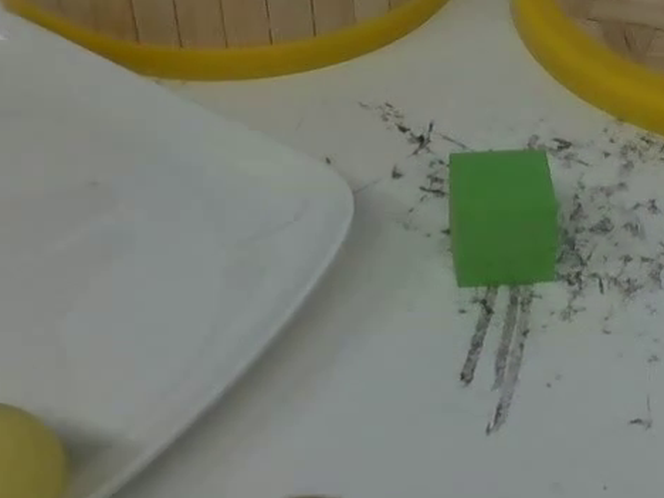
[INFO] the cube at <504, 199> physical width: 0.04 m.
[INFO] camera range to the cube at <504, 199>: 0.44 m.
